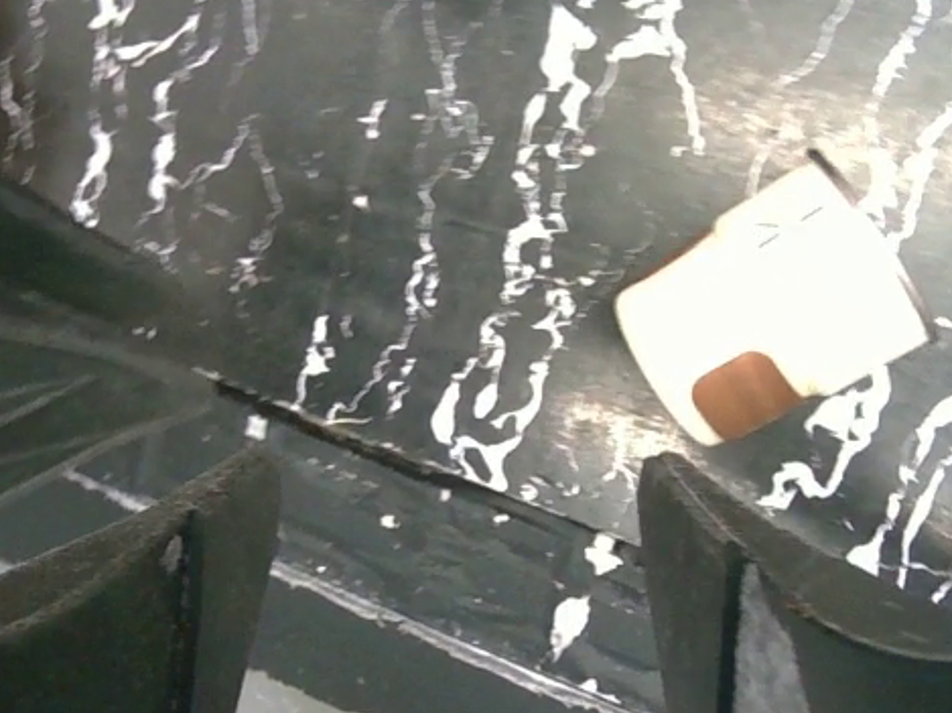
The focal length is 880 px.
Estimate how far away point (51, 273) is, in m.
0.24
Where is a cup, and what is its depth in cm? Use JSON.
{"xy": [776, 313], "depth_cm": 28.2}
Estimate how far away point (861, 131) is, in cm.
32.5
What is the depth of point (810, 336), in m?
0.28
